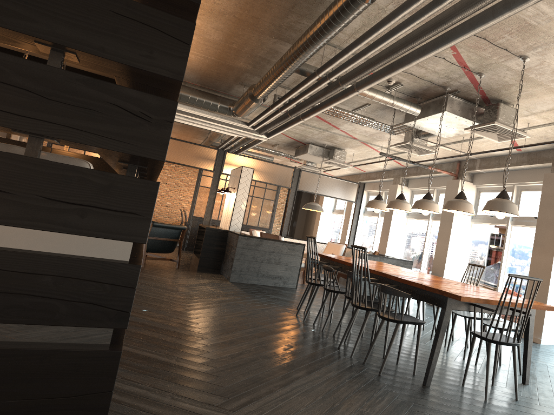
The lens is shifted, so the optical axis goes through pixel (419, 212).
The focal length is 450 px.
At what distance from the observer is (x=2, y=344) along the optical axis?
1.84 m

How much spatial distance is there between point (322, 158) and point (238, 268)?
392 cm

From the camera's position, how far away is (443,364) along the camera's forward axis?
453cm

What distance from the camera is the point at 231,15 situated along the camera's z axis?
4.56 m

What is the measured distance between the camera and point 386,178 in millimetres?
12572

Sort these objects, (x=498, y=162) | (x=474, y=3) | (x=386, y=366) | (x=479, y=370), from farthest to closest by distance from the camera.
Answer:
(x=498, y=162)
(x=479, y=370)
(x=386, y=366)
(x=474, y=3)

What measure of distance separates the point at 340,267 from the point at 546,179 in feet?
12.2

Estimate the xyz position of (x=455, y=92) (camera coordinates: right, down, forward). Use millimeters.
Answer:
(441, -1483, 5562)

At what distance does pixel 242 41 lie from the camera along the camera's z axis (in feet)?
17.0

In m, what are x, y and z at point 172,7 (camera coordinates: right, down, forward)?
(-1.23, -1.02, 2.23)

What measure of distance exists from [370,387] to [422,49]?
2.75 meters

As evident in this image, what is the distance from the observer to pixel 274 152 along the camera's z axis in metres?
11.4

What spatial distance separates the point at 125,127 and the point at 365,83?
9.88 ft

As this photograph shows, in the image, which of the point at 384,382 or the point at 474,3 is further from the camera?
the point at 384,382

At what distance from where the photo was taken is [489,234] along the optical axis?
909 cm

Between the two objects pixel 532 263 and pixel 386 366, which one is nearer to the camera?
pixel 386 366

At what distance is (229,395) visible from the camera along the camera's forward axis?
2.80 m

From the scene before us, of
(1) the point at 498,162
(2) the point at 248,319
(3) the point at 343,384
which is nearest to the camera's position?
(3) the point at 343,384

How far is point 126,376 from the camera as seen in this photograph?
111 inches

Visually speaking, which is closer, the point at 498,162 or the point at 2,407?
the point at 2,407

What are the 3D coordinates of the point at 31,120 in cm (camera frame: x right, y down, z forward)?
(-158, -37, 183)

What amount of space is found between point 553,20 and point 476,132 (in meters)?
2.30

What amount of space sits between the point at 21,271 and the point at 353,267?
2820 mm
